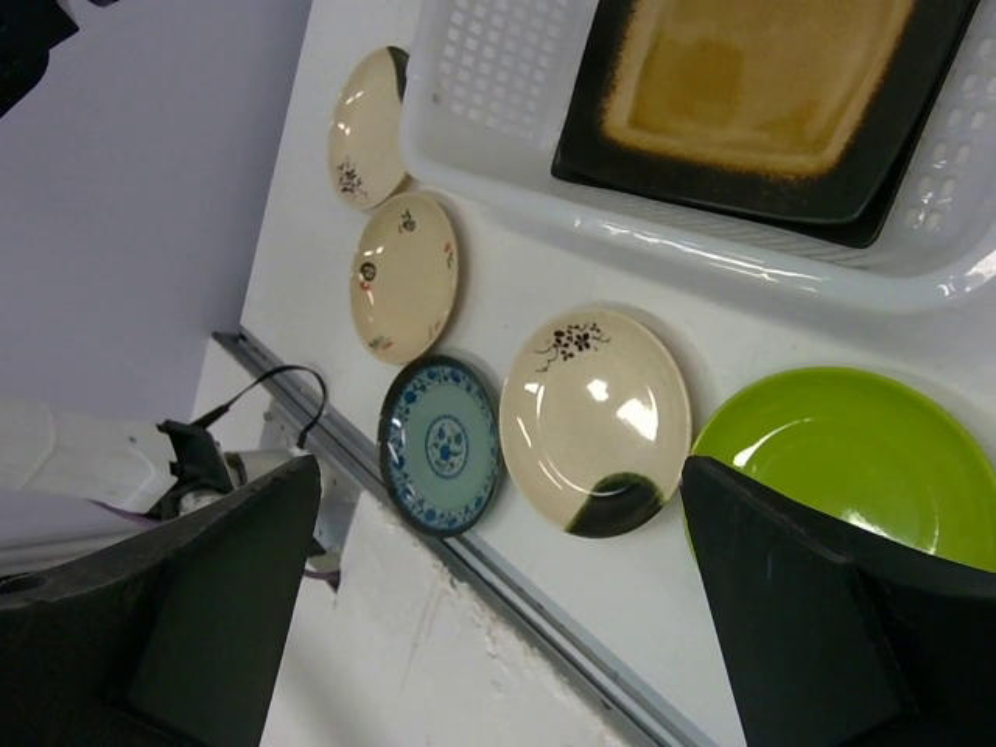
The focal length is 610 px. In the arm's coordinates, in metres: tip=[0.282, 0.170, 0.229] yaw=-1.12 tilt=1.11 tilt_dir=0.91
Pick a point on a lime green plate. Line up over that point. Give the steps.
Lime green plate: at (848, 442)
Going straight down, the gripper lands at: (802, 447)
Gap right in the image ≈ 0.022 m
Gap up in the image ≈ 0.003 m
Image right, in the arm's axes = (cos(yaw), sin(yaw)) = (cos(-1.12), sin(-1.12)) = (0.436, -0.900)
Image up, in the arm's axes = (-sin(yaw), cos(yaw)) = (0.900, 0.436)
Move = gap right × image right + gap up × image up = 0.022 × (0.436, -0.900) + 0.003 × (0.900, 0.436) = (0.012, -0.018) m
Target = tip + move = (0.282, 0.170) + (0.012, -0.018) = (0.294, 0.152) m
Length of the move = √(0.012² + (-0.018)²) = 0.022 m
Lined up before the move (within 0.02 m)? 0.022 ≥ 0.02, so no
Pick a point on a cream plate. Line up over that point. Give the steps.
Cream plate: at (596, 416)
Going straight down, the gripper lands at: (802, 447)
Gap right in the image ≈ -0.132 m
Gap up in the image ≈ 0.021 m
Image right, in the arm's axes = (cos(yaw), sin(yaw)) = (cos(-1.12), sin(-1.12)) = (0.436, -0.900)
Image up, in the arm's axes = (-sin(yaw), cos(yaw)) = (0.900, 0.436)
Move = gap right × image right + gap up × image up = -0.132 × (0.436, -0.900) + 0.021 × (0.900, 0.436) = (-0.039, 0.128) m
Target = tip + move = (0.282, 0.170) + (-0.039, 0.128) = (0.243, 0.298) m
Length of the move = √((-0.039)² + 0.128²) = 0.134 m
Lined up before the move (within 0.02 m)? 0.134 ≥ 0.02, so no
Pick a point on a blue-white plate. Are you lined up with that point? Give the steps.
Blue-white plate: at (438, 431)
Going straight down, the gripper lands at: (802, 447)
Gap right in the image ≈ -0.290 m
Gap up in the image ≈ 0.011 m
Image right, in the arm's axes = (cos(yaw), sin(yaw)) = (cos(-1.12), sin(-1.12)) = (0.436, -0.900)
Image up, in the arm's axes = (-sin(yaw), cos(yaw)) = (0.900, 0.436)
Move = gap right × image right + gap up × image up = -0.290 × (0.436, -0.900) + 0.011 × (0.900, 0.436) = (-0.117, 0.266) m
Target = tip + move = (0.282, 0.170) + (-0.117, 0.266) = (0.165, 0.436) m
Length of the move = √((-0.117)² + 0.266²) = 0.291 m
Lined up (within 0.02 m)? 0.291 ≥ 0.02, so no
